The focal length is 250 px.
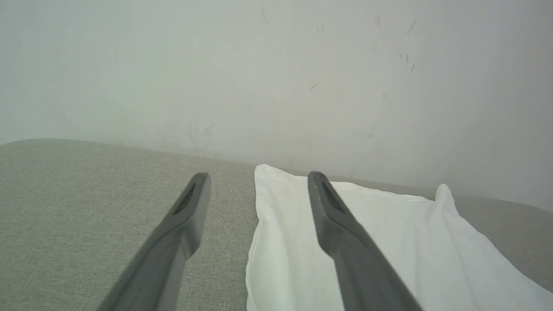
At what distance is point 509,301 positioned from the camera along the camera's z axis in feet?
0.840

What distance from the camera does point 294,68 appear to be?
1.570ft

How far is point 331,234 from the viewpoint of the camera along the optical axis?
0.078 meters

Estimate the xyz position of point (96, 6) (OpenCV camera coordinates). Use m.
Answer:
(-0.314, -0.260, 0.405)

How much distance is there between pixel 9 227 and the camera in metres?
0.227

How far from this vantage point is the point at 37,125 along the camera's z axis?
1.756 ft

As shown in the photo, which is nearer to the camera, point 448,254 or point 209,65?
point 448,254

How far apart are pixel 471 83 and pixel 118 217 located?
64.8 centimetres

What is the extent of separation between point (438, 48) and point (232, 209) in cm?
47.1

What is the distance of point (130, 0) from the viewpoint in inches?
15.83

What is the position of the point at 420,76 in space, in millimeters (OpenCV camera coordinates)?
(283, -155, 494)

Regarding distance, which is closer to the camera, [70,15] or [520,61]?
[70,15]

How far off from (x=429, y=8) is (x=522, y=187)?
1.842 feet

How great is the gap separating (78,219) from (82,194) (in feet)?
0.153

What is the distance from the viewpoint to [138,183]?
325 millimetres

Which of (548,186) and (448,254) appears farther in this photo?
(548,186)

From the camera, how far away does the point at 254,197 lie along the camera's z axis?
0.345m

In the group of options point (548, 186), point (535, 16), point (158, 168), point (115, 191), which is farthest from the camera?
point (548, 186)

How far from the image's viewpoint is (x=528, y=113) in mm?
547

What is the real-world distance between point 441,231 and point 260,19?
16.77 inches

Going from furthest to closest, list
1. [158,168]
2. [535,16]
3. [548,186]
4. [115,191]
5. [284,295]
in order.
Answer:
[548,186] → [535,16] → [158,168] → [115,191] → [284,295]

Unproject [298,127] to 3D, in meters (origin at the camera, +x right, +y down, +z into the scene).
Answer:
(0.047, -0.062, 0.552)

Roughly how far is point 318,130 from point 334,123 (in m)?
0.036
